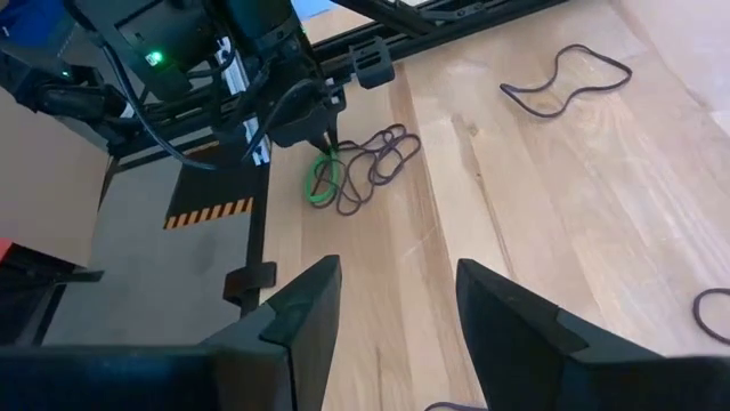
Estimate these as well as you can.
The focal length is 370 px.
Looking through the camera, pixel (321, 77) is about 31.2 cm away.
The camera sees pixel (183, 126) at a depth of 54.8 cm.
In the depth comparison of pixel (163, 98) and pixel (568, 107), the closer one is pixel (163, 98).
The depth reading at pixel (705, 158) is 28.8 cm.
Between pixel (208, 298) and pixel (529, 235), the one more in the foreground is pixel (529, 235).
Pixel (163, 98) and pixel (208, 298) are 128.9 cm apart.
